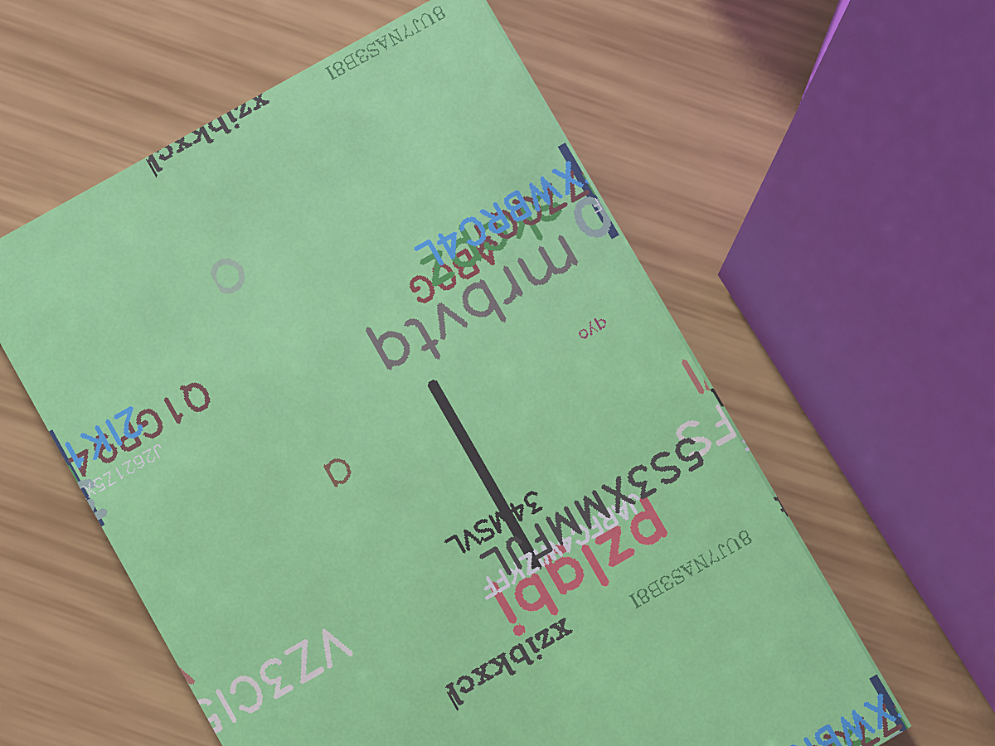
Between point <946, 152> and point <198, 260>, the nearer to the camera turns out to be point <946, 152>.
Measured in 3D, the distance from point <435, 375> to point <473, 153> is 0.052m.
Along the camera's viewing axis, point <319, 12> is 0.636m out.
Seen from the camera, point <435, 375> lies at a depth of 0.613m.
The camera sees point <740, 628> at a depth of 0.606m.
